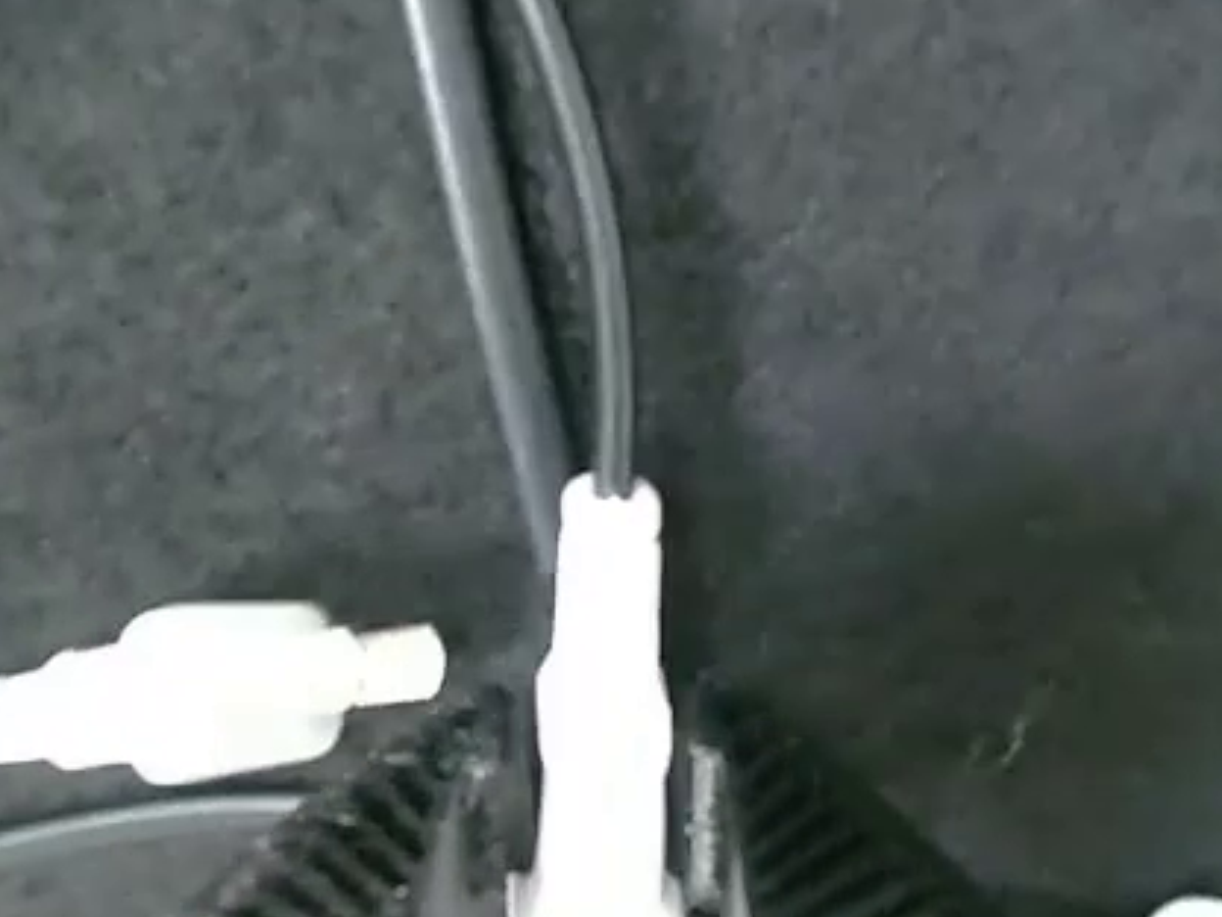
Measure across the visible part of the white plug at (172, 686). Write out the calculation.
Real size ≈ 1.5 cm
Opposite edges: (160, 610), (188, 778)
Size in pixels = √((188 - 160)² + (778 - 610)²) = 170 px
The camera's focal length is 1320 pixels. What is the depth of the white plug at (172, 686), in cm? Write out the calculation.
Depth = focal length · real size / size in pixels = 1320 · 1.5 / 170 = 11.6 cm
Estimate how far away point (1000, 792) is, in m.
0.125
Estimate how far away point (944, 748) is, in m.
0.123
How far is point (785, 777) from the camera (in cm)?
11.5
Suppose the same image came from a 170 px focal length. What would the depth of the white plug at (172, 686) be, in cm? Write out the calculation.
Depth = focal length · real size / size in pixels = 170 · 1.5 / 170 = 1.5 cm
